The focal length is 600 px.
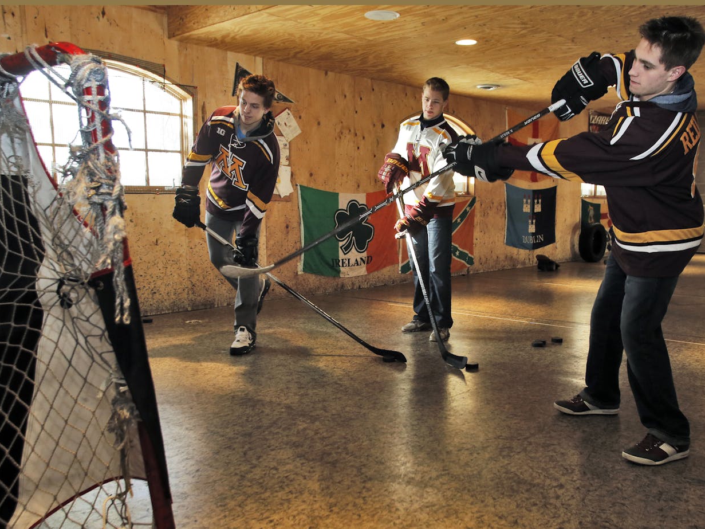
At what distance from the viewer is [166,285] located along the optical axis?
454cm

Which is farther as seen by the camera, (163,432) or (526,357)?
(526,357)

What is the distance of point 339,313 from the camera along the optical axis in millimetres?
4499

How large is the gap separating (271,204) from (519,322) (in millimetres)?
2315

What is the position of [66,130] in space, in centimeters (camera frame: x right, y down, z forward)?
(-192, -89, 401)

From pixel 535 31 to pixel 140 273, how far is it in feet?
11.2

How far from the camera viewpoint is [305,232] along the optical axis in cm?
551

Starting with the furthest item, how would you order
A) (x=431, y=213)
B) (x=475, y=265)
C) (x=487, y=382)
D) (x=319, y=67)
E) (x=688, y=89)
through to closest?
1. (x=475, y=265)
2. (x=319, y=67)
3. (x=431, y=213)
4. (x=487, y=382)
5. (x=688, y=89)

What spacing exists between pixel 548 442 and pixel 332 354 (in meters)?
1.42

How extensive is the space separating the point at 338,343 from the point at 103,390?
2.46 m

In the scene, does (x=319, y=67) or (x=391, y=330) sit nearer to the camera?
(x=391, y=330)

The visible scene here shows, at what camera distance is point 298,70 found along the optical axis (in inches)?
210

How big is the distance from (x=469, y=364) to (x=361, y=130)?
11.6ft

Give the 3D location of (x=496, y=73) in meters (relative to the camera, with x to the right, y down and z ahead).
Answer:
(1.42, -1.88, 5.98)

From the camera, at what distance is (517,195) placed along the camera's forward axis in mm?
8053

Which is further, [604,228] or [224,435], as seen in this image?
[604,228]

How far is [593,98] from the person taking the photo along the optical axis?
2122 mm

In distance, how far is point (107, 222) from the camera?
105 centimetres

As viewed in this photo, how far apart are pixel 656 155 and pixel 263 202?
2.02 m

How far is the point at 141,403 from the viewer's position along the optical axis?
41.5 inches

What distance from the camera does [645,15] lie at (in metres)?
4.15

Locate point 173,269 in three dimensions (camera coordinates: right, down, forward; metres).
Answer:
(-1.36, 0.04, 4.58)

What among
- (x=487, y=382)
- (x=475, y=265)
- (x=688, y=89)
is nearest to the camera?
(x=688, y=89)
